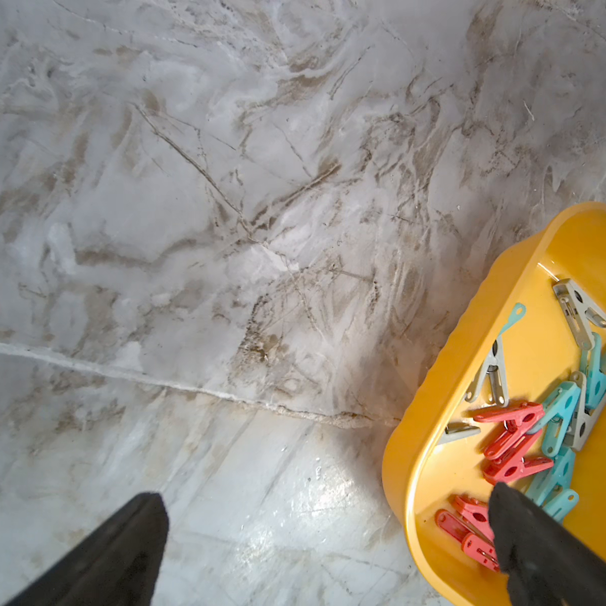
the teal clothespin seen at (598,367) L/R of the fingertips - right
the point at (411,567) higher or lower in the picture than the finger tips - lower
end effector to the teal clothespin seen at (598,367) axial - 16.2 cm
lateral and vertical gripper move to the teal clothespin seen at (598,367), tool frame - 21.6 cm to the right, 7.3 cm down
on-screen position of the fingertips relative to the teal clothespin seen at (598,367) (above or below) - below
